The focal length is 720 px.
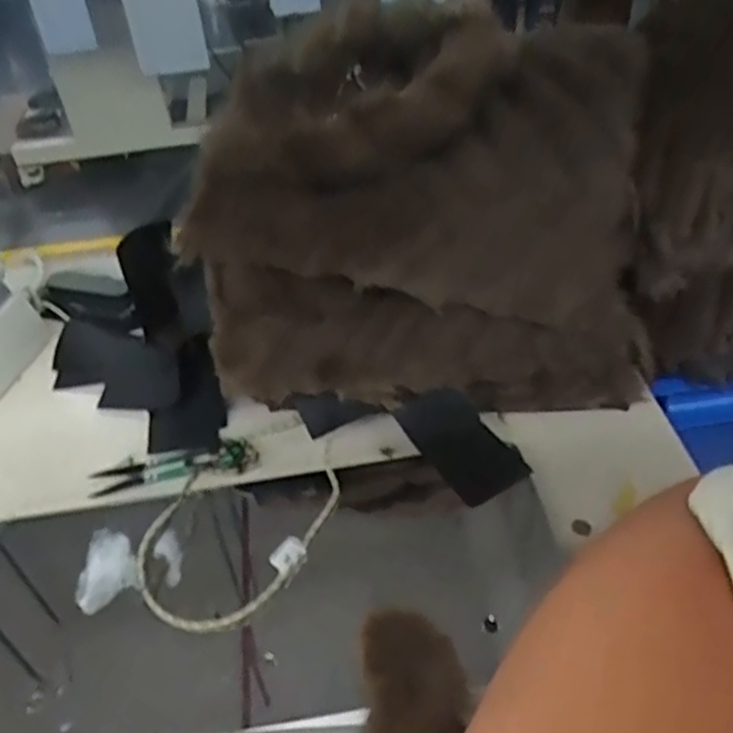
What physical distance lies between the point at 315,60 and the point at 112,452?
307 millimetres

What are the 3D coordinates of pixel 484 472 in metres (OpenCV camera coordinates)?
(0.076, 0.069, 0.466)

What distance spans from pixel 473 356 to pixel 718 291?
20.3 centimetres

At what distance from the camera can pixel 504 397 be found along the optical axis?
0.491 m

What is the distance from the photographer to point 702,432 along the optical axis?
627 mm

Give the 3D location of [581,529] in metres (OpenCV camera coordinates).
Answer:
(0.134, 0.101, 0.447)

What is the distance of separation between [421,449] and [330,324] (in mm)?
105

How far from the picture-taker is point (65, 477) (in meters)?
0.503

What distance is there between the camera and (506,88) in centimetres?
43.3

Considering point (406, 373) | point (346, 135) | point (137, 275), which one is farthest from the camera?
point (137, 275)

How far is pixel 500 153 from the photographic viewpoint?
44.4cm

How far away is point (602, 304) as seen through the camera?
0.464m

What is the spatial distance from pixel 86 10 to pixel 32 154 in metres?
0.662

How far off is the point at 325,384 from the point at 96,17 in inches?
81.00

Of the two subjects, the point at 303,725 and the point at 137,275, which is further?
the point at 137,275

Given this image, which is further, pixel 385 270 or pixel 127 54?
pixel 127 54

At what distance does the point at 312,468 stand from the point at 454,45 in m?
0.276

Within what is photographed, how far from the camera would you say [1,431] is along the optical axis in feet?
1.779

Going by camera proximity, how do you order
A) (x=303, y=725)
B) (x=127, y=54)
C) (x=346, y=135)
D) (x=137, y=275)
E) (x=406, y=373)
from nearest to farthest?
(x=303, y=725), (x=346, y=135), (x=406, y=373), (x=137, y=275), (x=127, y=54)

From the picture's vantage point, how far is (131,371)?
56.4 cm

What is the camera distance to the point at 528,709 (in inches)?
10.71

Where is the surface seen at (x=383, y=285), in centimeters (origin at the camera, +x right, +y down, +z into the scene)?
(1.0, -4.8, 42.6)
